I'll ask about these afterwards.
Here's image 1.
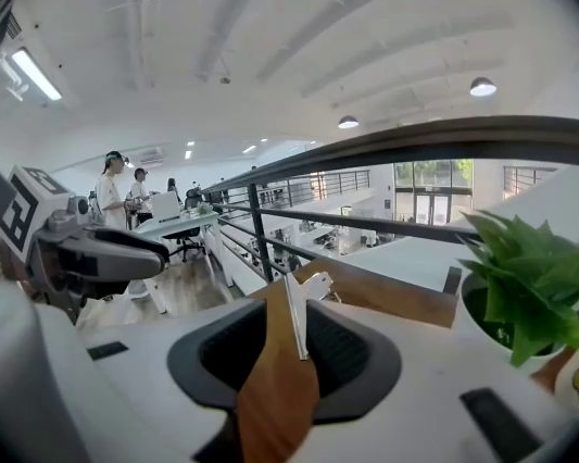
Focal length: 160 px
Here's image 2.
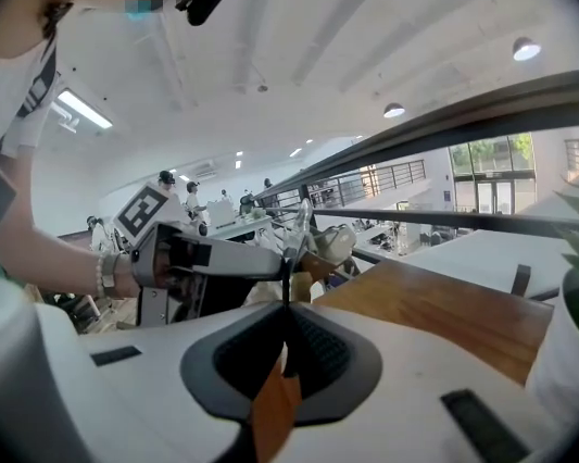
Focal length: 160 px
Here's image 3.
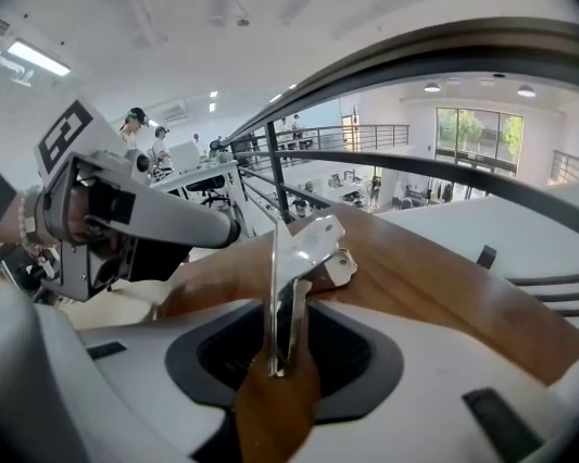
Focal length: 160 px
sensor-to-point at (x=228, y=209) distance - 8.4 feet
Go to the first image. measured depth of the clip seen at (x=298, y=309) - 0.8 feet
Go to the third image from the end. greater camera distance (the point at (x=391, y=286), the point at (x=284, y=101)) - the point at (x=284, y=101)
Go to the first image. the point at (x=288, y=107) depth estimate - 13.1 feet
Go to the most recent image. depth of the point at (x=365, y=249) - 0.6 feet
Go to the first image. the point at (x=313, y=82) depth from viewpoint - 11.1 feet
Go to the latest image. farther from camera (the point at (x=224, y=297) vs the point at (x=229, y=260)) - the point at (x=229, y=260)
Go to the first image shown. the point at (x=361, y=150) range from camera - 1.2 feet
